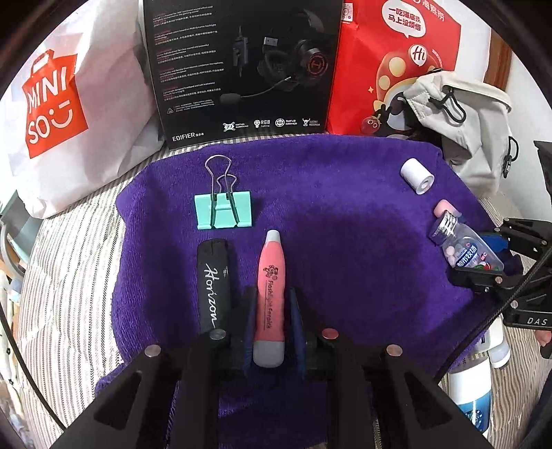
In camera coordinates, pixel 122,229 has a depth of 16 cm.
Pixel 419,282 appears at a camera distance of 13 cm.
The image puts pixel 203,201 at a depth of 15 cm.
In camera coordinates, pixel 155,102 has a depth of 18 cm.
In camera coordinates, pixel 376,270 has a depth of 14 cm.
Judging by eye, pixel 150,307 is 10 cm from the camera.
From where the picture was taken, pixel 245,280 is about 13 cm away.
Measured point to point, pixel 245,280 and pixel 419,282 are 13 cm apart.
